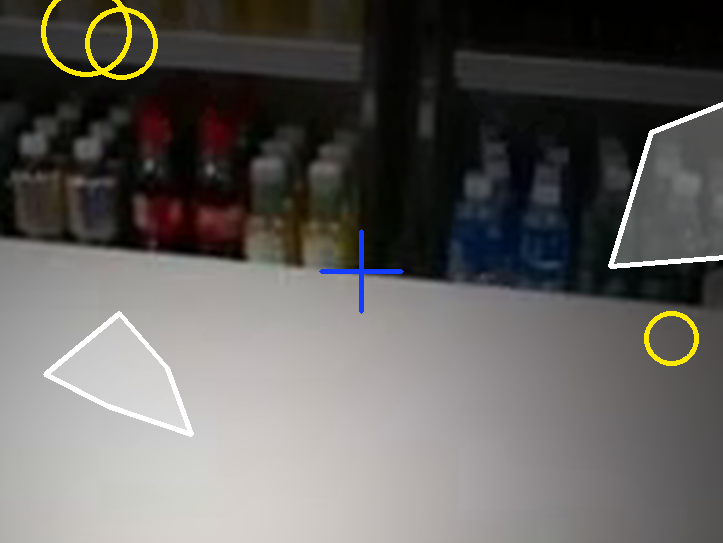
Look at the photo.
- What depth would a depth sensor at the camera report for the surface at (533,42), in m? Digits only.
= 1.409
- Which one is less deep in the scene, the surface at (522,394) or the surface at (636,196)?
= surface at (522,394)
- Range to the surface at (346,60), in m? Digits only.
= 1.415
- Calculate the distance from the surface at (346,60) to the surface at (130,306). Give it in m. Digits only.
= 0.837
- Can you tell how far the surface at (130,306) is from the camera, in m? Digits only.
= 0.623
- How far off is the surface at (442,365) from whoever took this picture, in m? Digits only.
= 0.573
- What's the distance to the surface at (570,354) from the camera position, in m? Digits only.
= 0.587
